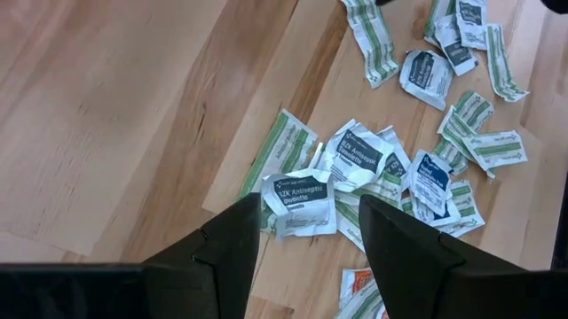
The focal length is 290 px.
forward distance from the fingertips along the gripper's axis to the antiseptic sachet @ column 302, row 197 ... 80 mm
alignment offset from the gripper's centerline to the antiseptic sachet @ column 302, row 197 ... right 1 mm and down 34 mm
